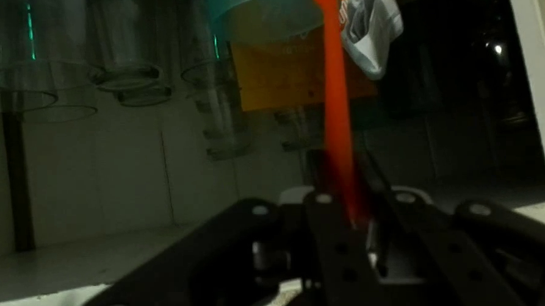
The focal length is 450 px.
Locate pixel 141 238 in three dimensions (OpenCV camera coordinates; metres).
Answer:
(-0.126, 0.081, 0.428)

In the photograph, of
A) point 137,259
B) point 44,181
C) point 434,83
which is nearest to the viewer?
point 137,259

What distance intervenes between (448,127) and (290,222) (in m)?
0.507

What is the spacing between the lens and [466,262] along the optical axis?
0.095 m

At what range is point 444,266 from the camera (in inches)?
3.68

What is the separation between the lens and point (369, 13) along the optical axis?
0.262 m

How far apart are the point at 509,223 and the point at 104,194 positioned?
479 mm

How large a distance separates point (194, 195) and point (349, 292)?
0.459 meters

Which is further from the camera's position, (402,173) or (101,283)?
(402,173)

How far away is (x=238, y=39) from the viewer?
314 millimetres

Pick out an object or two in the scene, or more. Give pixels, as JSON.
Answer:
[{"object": "spoon", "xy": [333, 63]}]

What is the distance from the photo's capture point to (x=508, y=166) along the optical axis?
1.860ft

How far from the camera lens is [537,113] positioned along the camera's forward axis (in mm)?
254

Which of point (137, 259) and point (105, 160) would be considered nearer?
point (137, 259)

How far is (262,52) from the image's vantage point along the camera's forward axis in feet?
1.243

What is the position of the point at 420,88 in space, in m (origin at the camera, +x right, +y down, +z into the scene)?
(0.139, -0.061, 0.426)

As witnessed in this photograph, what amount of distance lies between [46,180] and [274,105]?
30.8 centimetres

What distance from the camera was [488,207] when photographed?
0.402 ft
